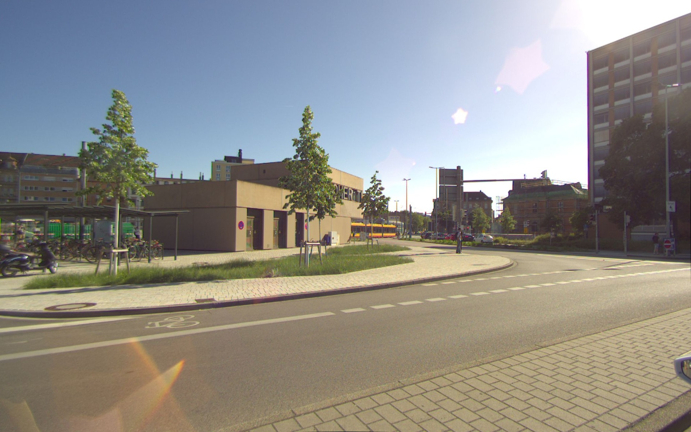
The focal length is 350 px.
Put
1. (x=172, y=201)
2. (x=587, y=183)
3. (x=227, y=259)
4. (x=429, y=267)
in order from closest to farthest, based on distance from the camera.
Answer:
(x=429, y=267) → (x=227, y=259) → (x=172, y=201) → (x=587, y=183)

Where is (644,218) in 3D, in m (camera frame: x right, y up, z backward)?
(40.83, -0.03, -48.87)

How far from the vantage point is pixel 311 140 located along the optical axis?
13496mm

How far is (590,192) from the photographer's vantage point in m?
73.0

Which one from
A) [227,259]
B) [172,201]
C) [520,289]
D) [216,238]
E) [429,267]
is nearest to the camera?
[520,289]

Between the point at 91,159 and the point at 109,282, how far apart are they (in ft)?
13.1

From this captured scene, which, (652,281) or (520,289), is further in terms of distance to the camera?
(652,281)

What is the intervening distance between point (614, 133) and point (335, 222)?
37882mm

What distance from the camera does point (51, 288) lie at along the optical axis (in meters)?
8.93

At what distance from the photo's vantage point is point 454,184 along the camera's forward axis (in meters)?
26.6

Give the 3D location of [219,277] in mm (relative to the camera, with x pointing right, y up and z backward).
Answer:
(-3914, -1728, -10760)

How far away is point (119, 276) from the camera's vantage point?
34.5 ft

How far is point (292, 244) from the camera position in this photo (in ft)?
96.6

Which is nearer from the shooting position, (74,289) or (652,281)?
(74,289)

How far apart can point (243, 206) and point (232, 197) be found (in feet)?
3.38

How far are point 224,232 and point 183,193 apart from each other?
455 centimetres

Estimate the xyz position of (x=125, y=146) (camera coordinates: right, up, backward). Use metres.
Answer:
(-6.96, 2.18, -11.08)

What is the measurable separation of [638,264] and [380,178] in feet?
53.8

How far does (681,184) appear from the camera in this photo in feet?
125

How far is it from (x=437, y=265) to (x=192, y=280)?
866 centimetres

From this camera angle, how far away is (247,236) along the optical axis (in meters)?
24.6

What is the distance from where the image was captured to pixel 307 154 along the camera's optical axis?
13.5 m
